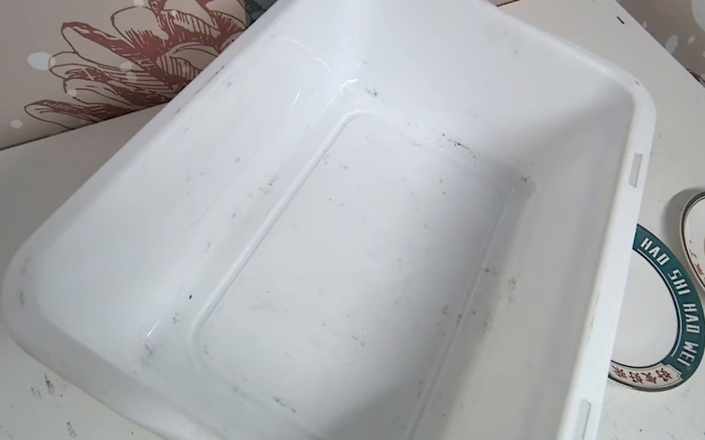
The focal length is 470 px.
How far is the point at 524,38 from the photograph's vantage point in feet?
1.452

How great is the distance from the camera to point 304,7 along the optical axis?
39.5 centimetres

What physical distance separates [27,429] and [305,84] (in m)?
0.335

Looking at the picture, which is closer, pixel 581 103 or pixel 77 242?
pixel 77 242

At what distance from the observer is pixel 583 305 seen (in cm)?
31.3

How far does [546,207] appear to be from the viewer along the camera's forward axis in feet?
1.621

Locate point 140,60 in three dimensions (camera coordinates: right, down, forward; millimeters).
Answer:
(-206, -146, 470)

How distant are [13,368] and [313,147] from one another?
0.303 m

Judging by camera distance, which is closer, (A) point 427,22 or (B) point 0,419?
(B) point 0,419

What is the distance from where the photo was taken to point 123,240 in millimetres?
312

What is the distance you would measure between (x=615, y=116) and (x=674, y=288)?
0.663 ft

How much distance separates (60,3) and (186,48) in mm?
115

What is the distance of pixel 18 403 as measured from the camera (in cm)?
34.9

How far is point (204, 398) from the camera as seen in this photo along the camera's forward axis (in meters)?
0.364

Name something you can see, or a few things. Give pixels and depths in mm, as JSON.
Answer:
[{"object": "empty white plastic bin", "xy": [357, 278], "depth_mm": 430}]

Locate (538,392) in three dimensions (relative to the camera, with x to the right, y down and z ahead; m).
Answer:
(0.124, 0.107, 0.307)

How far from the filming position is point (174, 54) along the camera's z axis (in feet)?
1.589

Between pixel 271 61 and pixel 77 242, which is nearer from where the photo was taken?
pixel 77 242
